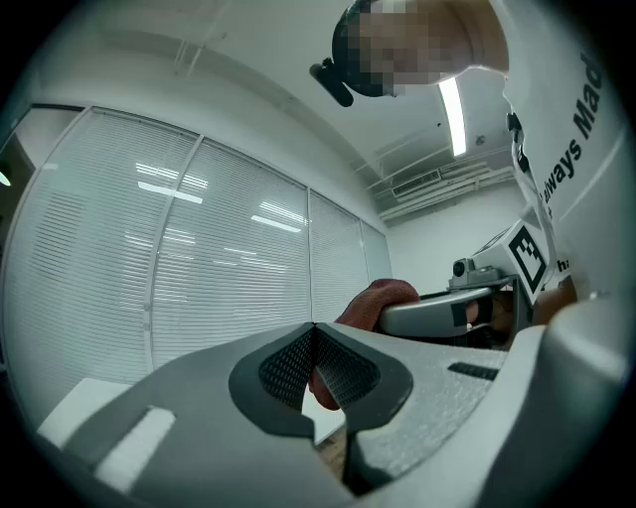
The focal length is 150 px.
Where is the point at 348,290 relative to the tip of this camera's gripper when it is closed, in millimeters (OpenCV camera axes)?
(321, 381, 1564)

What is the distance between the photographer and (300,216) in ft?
4.518

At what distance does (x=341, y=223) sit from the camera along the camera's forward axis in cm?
191.3

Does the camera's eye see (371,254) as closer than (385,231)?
Yes

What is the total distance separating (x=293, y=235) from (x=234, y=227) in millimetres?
496

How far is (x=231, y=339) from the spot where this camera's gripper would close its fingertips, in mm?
927

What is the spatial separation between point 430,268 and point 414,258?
0.414 meters

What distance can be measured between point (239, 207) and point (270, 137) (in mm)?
974

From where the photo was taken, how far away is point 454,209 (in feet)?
9.316

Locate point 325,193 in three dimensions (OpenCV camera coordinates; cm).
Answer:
(7.1, -71.7, 175.7)

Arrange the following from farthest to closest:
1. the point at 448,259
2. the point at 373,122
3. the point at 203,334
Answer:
the point at 448,259
the point at 373,122
the point at 203,334

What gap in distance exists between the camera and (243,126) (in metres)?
1.066

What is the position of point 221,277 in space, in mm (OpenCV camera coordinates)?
(-577, 146, 781)

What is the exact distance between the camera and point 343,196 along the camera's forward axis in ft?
7.084

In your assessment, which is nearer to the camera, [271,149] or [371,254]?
[271,149]

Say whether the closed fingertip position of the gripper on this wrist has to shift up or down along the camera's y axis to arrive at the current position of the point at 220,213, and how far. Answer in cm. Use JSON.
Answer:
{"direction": "up", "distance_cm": 30.3}

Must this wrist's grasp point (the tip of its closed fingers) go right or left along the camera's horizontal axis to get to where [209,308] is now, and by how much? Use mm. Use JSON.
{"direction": "left", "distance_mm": 616}

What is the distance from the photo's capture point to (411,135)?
197.9 cm

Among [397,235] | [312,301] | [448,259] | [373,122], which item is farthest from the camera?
[397,235]

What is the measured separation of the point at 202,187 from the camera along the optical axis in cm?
77.6

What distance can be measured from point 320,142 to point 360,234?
1646 millimetres

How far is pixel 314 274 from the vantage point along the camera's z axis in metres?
1.331

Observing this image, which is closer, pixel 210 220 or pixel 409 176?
pixel 210 220

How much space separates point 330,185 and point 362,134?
119.4cm

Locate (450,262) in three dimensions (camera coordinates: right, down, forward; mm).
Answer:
(2817, 215, 2623)

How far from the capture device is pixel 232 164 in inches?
37.79

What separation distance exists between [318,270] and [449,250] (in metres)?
3.171
